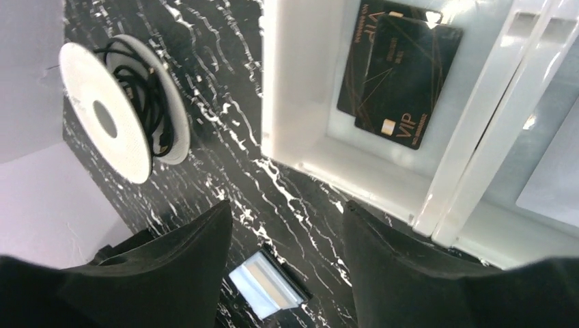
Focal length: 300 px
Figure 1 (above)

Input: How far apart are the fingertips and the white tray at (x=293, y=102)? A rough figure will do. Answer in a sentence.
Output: Measured at the fingertips, my distance to the white tray at (x=293, y=102) is 8 cm.
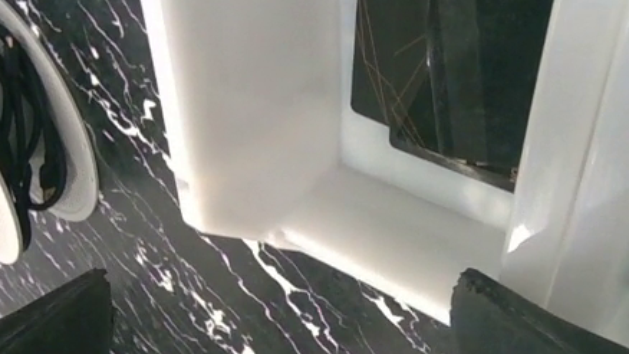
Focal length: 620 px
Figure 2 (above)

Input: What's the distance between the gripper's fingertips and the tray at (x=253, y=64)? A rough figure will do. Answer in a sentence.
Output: The gap between the jaw tips and the tray at (x=253, y=64) is about 8 cm.
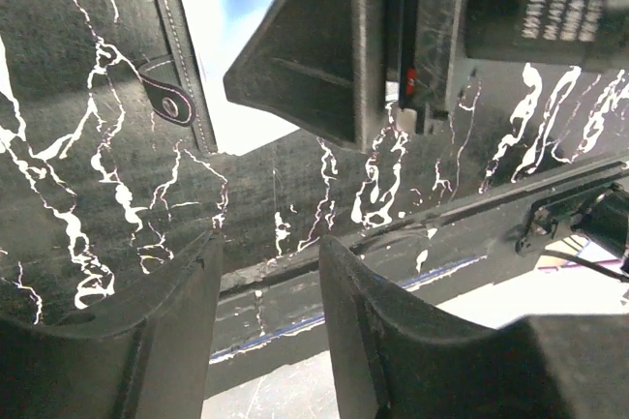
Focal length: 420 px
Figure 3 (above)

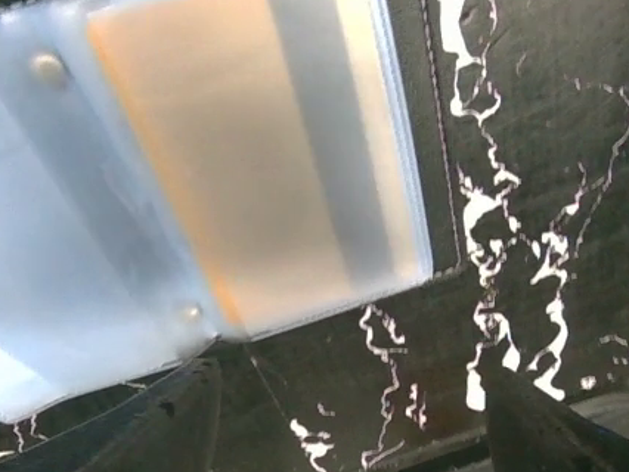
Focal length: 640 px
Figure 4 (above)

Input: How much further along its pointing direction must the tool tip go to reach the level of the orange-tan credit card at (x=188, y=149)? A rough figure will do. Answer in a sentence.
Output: Along where the gripper points, the separation between its tips and the orange-tan credit card at (x=188, y=149) is 3 cm.
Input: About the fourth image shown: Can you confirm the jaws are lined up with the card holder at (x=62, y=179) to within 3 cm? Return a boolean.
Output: False
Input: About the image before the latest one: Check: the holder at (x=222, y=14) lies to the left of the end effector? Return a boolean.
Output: True
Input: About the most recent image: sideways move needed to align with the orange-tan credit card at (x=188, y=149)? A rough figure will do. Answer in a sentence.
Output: The side-to-side move that centers the gripper on the orange-tan credit card at (x=188, y=149) is 3 cm left.
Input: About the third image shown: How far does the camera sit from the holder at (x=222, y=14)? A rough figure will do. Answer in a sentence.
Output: Measured from the camera, the holder at (x=222, y=14) is 21 cm away.
